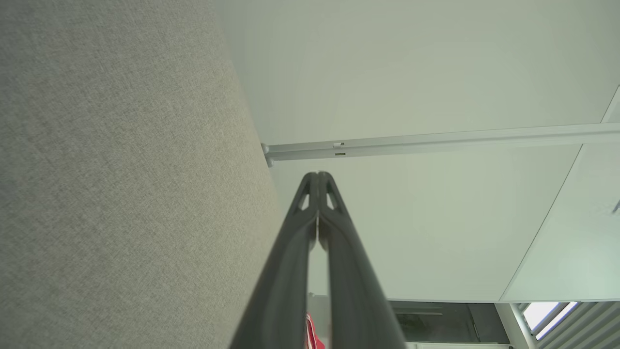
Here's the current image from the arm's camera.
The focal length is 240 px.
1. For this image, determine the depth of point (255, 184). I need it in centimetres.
40.1 cm.
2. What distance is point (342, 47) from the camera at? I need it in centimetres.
57.1 cm.
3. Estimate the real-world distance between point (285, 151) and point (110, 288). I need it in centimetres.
65.1 cm.
